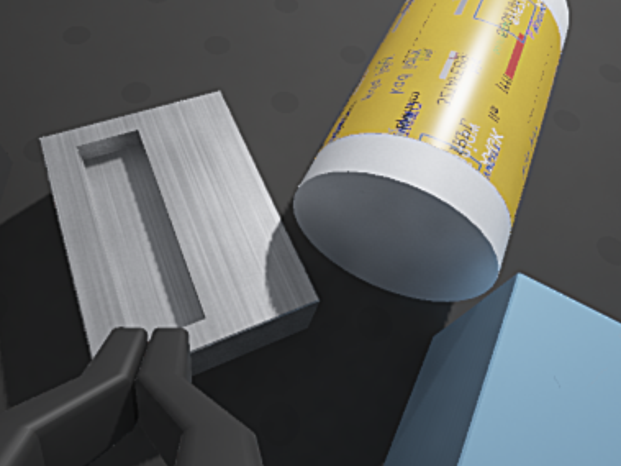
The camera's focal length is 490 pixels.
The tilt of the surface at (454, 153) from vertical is 81 deg.
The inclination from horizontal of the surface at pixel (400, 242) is 90 deg.
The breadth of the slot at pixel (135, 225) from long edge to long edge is 2.1 centimetres.
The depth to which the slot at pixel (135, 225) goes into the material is 0.9 centimetres.
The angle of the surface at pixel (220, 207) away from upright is 90 deg.
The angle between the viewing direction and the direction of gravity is 27 deg.
